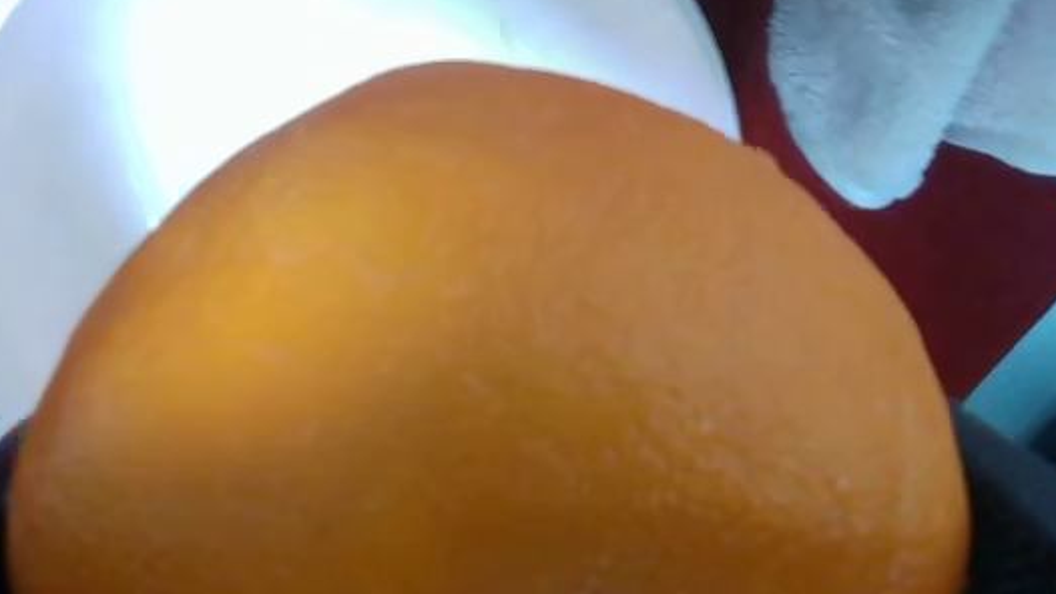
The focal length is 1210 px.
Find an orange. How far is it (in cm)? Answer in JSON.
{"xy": [500, 368], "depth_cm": 7.6}
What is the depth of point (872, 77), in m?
0.26
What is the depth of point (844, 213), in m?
0.32
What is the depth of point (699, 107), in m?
0.23
